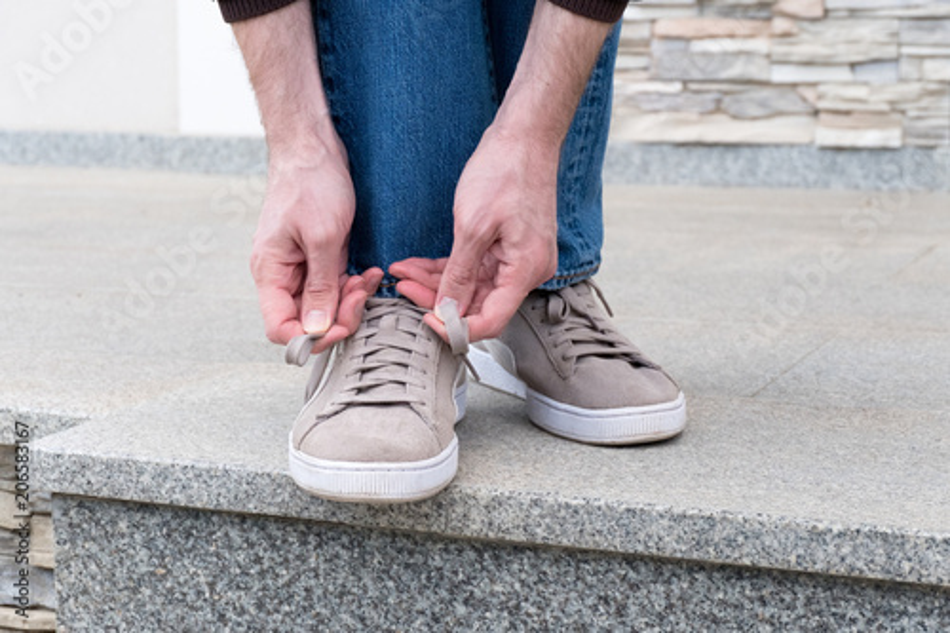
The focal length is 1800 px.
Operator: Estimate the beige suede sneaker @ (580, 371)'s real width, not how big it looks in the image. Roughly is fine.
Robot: 0.1m
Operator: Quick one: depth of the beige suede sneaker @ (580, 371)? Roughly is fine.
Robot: 1.5m
